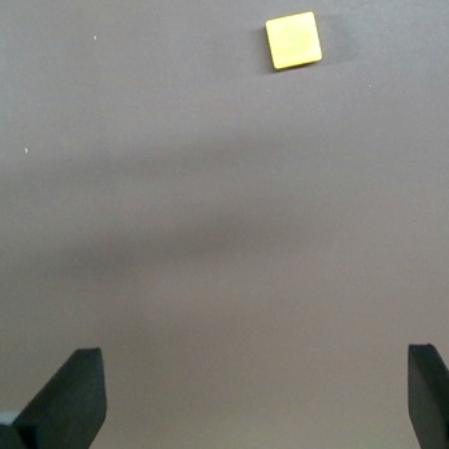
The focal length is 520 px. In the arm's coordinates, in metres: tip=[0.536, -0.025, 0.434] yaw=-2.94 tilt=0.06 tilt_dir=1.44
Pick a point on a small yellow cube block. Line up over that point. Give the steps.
Small yellow cube block: at (294, 40)
Where the gripper would land: (284, 152)
Gap right in the picture ≈ 0.014 m
Gap up in the picture ≈ 0.122 m
Picture right, in the arm's axes = (cos(yaw), sin(yaw)) = (cos(-2.94), sin(-2.94)) = (-0.980, -0.200)
Picture up, in the arm's axes = (-sin(yaw), cos(yaw)) = (0.200, -0.980)
Move = gap right × picture right + gap up × picture up = 0.014 × (-0.980, -0.200) + 0.122 × (0.200, -0.980) = (0.011, -0.122) m
Target = tip + move = (0.536, -0.025) + (0.011, -0.122) = (0.547, -0.147) m
Length of the move = √(0.011² + (-0.122)²) = 0.122 m
Lined up before the move (within 0.02 m)? 0.122 ≥ 0.02, so no
